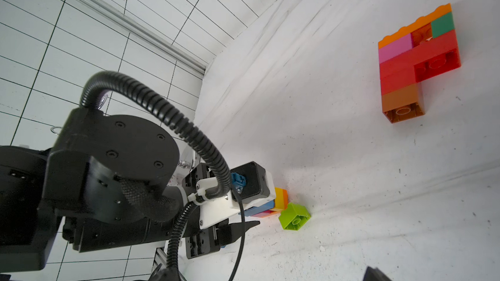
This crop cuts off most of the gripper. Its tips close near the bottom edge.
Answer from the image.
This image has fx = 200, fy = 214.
The pink brick at (400, 46) lies to the gripper's right.
Only counting the approach direction, the pink brick at (400, 46) is forward of the fingertip plane by 18.1 centimeters.
